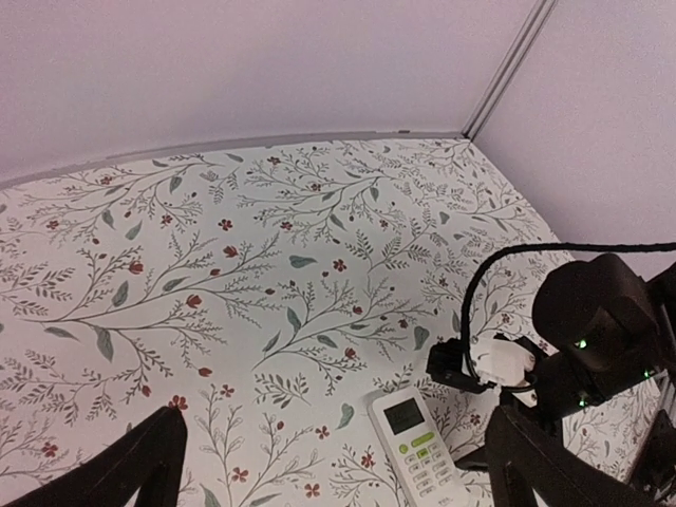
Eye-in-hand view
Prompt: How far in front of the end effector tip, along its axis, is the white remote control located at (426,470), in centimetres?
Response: 11.2 cm.

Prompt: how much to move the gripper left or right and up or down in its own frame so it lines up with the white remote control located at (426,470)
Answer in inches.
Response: Right by 3.4 in, down by 8.8 in.

